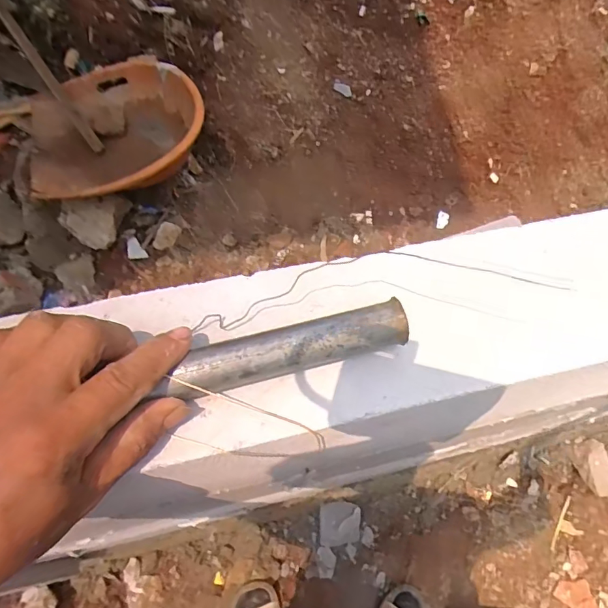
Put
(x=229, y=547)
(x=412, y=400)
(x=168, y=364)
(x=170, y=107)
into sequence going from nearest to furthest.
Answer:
1. (x=168, y=364)
2. (x=412, y=400)
3. (x=229, y=547)
4. (x=170, y=107)

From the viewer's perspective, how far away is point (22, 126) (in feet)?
3.881

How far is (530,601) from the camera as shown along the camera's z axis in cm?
107.9

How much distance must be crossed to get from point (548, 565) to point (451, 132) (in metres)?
1.123

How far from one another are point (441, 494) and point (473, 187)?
0.823 meters

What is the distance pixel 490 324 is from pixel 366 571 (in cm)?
103.7

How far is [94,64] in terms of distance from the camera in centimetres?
128.0

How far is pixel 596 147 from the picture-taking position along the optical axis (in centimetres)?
126.1

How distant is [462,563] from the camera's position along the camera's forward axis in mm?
1105

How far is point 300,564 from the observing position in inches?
43.93

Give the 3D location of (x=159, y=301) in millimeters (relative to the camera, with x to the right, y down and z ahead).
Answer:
(-83, -1, 265)

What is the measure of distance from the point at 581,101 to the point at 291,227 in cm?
87.3

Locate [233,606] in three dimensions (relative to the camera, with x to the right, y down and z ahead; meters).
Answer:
(-0.159, 0.687, 1.046)

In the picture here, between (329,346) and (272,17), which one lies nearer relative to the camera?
(329,346)

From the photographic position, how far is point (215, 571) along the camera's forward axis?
1.084 metres

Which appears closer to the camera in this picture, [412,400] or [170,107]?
[412,400]

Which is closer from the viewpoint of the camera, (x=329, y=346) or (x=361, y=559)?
(x=329, y=346)

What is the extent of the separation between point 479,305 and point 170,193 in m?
1.106

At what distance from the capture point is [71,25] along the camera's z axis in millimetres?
1279

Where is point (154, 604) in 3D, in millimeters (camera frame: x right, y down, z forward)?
(-344, 691, 1059)

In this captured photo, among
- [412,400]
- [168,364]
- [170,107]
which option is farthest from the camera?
[170,107]

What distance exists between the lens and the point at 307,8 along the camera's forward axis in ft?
4.340

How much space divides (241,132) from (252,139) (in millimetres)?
35
